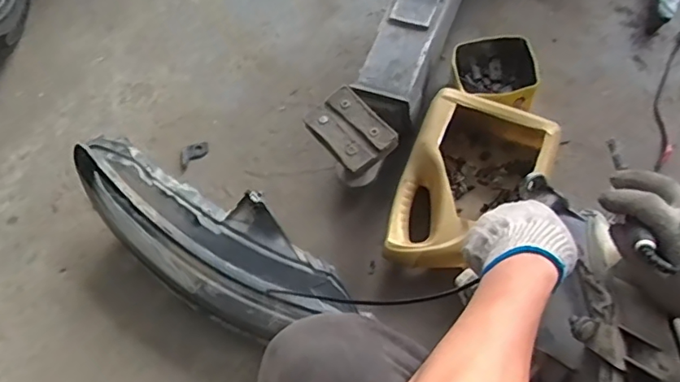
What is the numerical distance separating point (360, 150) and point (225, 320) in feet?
1.032

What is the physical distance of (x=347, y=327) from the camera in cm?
38.7

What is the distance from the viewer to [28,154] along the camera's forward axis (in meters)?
1.027

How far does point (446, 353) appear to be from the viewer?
14.16 inches

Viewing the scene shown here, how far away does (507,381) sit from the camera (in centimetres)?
34.5

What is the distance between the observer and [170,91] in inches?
41.51

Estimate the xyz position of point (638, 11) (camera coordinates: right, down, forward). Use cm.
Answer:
(58.8, -35.4, 106.5)

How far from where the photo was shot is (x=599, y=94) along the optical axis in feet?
3.256

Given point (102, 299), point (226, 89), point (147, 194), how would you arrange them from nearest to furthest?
1. point (147, 194)
2. point (102, 299)
3. point (226, 89)

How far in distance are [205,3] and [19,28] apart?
385mm

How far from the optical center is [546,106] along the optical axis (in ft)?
3.284

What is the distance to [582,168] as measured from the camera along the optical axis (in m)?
0.925

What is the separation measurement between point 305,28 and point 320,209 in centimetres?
41.4

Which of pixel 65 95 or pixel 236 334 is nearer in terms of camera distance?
pixel 236 334

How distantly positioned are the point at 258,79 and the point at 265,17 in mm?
179

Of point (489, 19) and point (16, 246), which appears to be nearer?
point (16, 246)

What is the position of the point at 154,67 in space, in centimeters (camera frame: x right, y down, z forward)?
(-37.8, -25.2, 109.9)

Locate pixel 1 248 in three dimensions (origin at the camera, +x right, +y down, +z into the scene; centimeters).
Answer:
(-58.6, 9.9, 93.5)

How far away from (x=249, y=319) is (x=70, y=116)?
1.933ft

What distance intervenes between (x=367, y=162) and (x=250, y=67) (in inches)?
17.15

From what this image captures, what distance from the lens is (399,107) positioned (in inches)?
33.93

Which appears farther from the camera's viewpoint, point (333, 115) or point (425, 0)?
point (425, 0)

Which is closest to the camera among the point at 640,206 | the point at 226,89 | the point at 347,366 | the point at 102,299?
the point at 347,366
